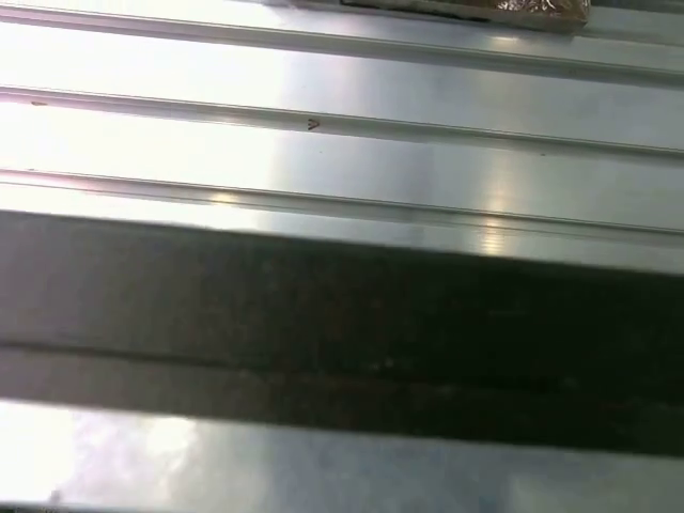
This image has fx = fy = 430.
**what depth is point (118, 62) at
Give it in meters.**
0.203 meters

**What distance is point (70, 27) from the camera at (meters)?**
0.205 meters

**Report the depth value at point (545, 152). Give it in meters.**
0.208 meters

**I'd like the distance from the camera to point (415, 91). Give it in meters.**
0.207 meters

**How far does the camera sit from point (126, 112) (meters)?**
0.206 meters

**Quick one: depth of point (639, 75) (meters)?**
0.210 meters

